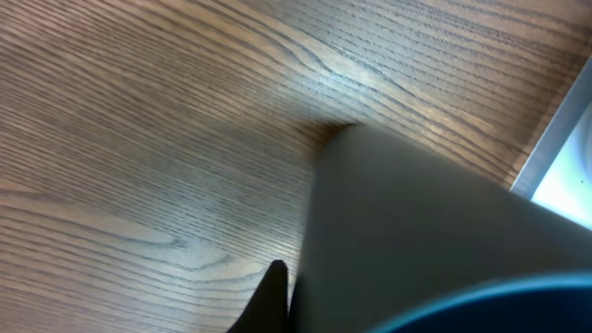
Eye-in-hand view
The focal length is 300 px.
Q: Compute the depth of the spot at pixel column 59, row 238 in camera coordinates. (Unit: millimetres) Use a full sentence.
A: Looking through the camera, the spot at pixel column 59, row 238 is about 207 mm away.
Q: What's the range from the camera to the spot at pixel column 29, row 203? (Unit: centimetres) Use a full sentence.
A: The range from the camera to the spot at pixel column 29, row 203 is 20 cm.
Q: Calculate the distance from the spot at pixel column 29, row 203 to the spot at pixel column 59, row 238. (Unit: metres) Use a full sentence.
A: The spot at pixel column 29, row 203 and the spot at pixel column 59, row 238 sit about 0.03 m from each other.
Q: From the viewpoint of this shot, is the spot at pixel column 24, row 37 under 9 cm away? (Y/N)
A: N
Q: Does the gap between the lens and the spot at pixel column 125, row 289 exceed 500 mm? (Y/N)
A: N
